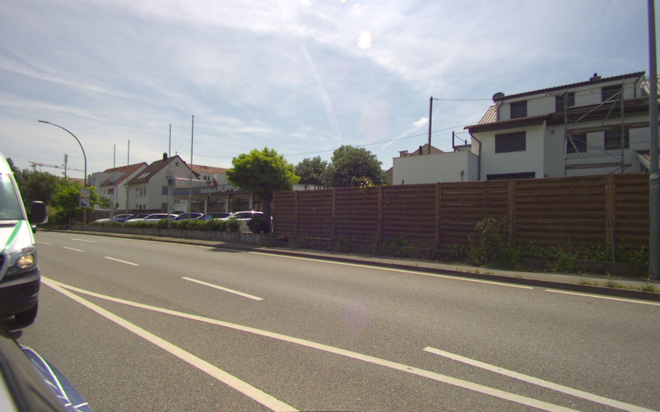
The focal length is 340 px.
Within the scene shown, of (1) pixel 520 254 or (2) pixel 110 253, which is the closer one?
(1) pixel 520 254

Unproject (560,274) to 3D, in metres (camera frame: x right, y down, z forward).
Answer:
(4.91, 1.41, 7.16)

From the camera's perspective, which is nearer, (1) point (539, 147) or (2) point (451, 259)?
(2) point (451, 259)

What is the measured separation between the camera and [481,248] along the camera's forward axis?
8.80 meters

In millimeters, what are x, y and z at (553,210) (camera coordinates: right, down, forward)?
(5246, 124, 7872)

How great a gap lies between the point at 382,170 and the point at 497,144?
3415cm

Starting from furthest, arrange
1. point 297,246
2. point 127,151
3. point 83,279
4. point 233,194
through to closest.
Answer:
point 233,194 → point 127,151 → point 297,246 → point 83,279

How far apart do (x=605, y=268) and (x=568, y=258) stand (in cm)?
65

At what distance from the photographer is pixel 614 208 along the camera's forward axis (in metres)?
7.17

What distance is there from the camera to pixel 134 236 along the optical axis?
23.2 meters

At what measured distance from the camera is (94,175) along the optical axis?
79.1m

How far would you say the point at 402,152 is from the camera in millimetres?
23329

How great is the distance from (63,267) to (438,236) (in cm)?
1068

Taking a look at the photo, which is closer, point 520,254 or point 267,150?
point 520,254

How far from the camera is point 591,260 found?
7.21m

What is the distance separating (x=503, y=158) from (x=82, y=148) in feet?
118

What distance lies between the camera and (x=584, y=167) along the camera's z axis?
19.6 meters

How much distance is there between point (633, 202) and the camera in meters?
7.02

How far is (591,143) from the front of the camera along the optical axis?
20.5 metres

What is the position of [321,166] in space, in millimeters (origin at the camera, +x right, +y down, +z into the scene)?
(-646, -6653, 61081)

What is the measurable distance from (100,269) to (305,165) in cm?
5280

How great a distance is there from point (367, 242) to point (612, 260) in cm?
608

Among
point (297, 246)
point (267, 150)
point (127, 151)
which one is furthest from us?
point (127, 151)
